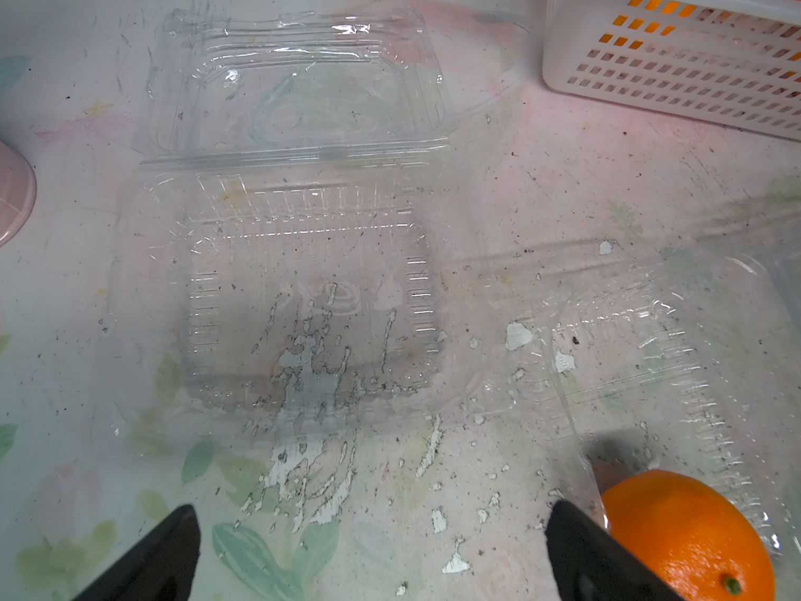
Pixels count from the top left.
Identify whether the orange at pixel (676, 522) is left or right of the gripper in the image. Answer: right
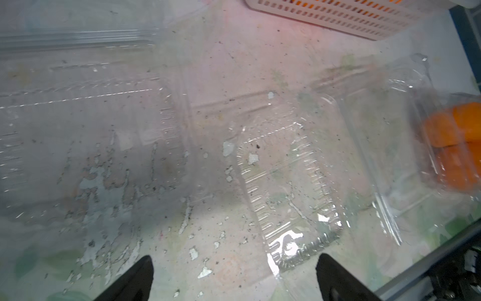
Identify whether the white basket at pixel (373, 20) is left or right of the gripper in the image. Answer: right
